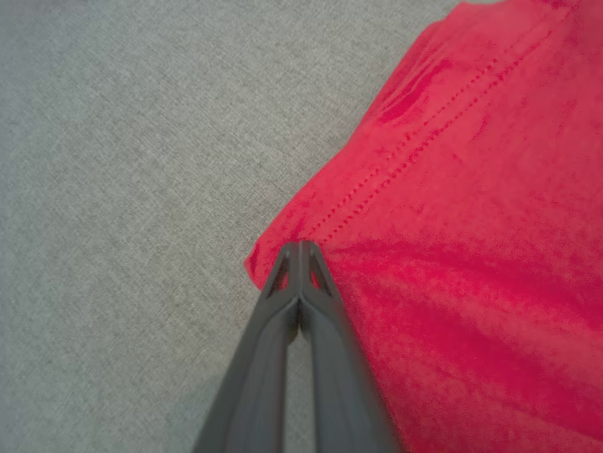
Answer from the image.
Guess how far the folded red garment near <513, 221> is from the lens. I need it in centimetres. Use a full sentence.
Relative to the camera, the folded red garment near <513, 221> sits at a depth of 11.9 centimeters.

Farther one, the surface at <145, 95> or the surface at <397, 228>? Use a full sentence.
Depth comparison of the surface at <145, 95> and the surface at <397, 228>: the farther is the surface at <145, 95>.

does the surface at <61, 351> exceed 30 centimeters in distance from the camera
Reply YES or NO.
NO.

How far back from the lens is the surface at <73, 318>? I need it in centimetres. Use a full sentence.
The distance between the lens and the surface at <73, 318> is 13.5 centimeters.

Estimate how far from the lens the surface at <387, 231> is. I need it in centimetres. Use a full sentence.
The camera's distance to the surface at <387, 231> comes out to 12.5 centimeters.

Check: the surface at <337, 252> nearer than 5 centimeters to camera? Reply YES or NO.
NO.

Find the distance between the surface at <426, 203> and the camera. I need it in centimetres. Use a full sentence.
The camera is separated from the surface at <426, 203> by 11.9 centimeters.

